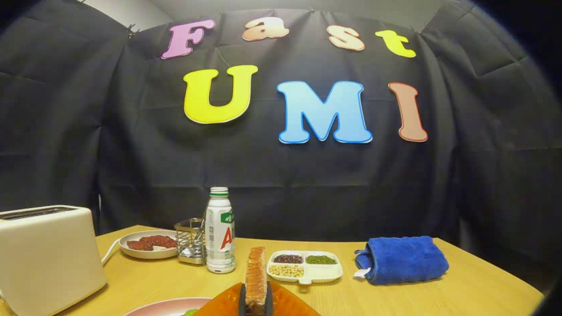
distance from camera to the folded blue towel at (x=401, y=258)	31.7 cm
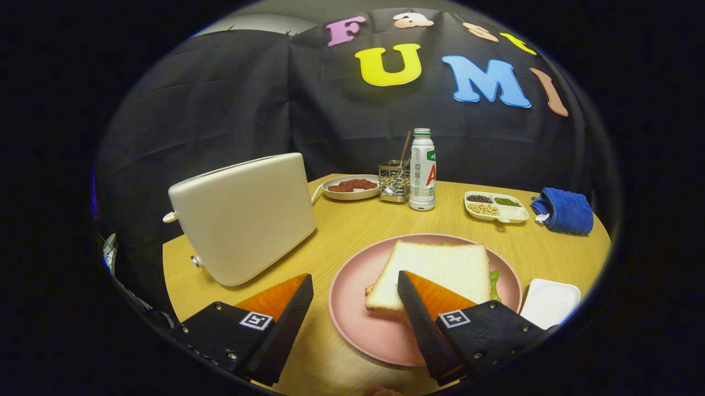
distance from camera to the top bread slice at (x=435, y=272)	14.6 cm
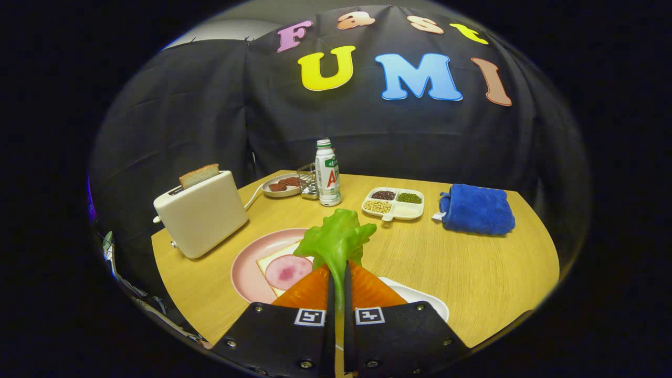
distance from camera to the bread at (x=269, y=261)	24.6 cm
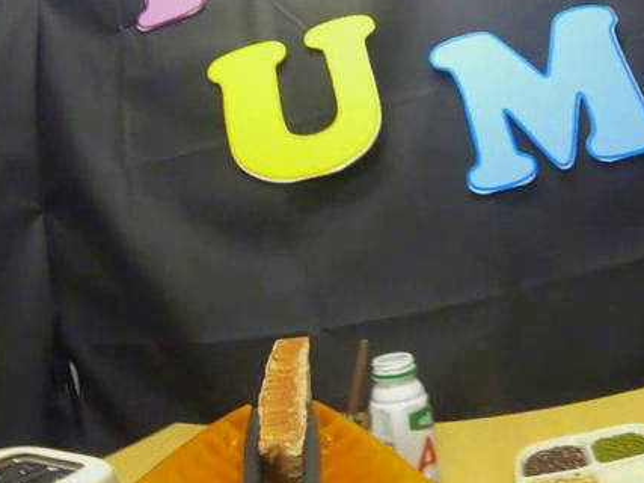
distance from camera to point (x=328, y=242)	73.1 cm
